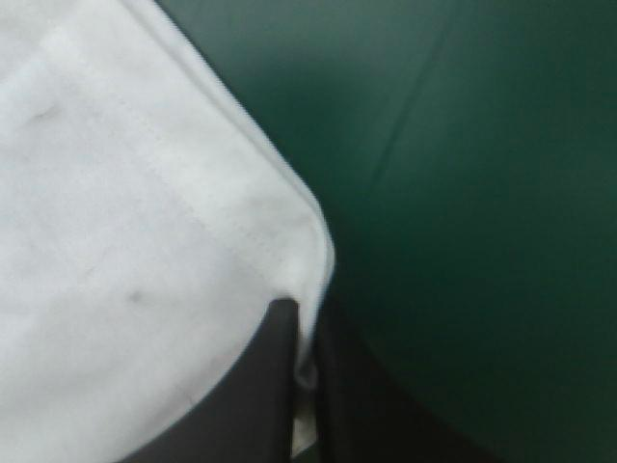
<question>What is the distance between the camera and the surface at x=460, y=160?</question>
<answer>approximately 11.3 cm</answer>
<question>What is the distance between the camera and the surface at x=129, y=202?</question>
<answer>approximately 12.7 cm</answer>
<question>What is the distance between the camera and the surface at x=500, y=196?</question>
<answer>approximately 11.5 cm</answer>
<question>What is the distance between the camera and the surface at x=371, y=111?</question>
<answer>approximately 11.0 cm</answer>
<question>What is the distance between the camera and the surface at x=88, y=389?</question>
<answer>approximately 13.2 cm</answer>
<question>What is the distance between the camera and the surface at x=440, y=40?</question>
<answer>approximately 10.6 cm</answer>
